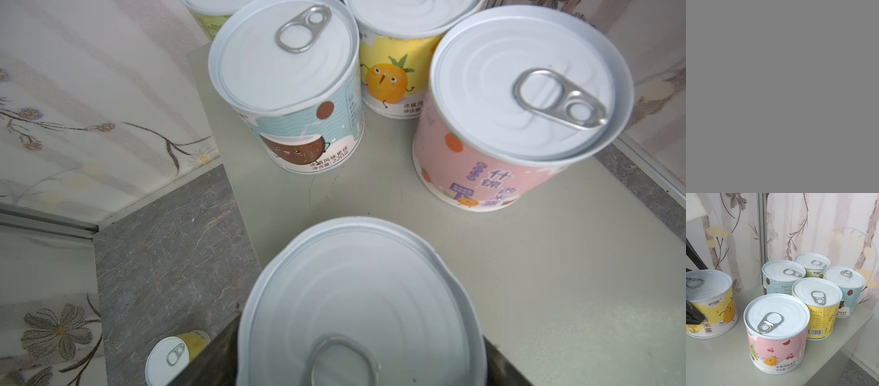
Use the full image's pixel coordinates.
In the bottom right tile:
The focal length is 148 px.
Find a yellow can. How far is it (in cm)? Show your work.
Pixel: (721, 312)
Endpoints: (695, 270), (717, 336)
Size in the image = √((717 - 695)² + (336 - 270)²) = 70 px
Real size ≈ 9.5 cm
Distance = focal length · real size / size in the image = 148 · 9.5 / 70 = 20.1 cm
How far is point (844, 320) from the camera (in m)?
0.274
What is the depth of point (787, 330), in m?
0.157
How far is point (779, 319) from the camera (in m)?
0.169
